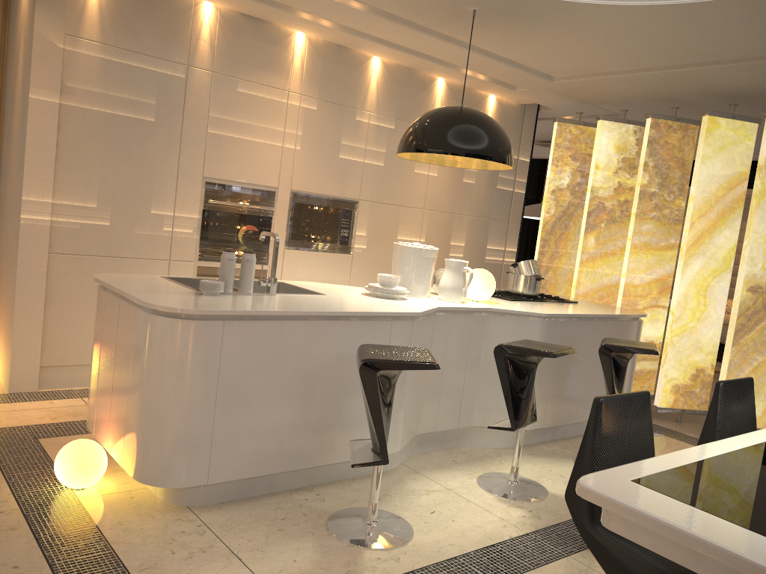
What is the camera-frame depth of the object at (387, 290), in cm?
389.2
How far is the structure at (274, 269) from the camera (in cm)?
335.1
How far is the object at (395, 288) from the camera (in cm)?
388.9
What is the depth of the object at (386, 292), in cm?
389.3
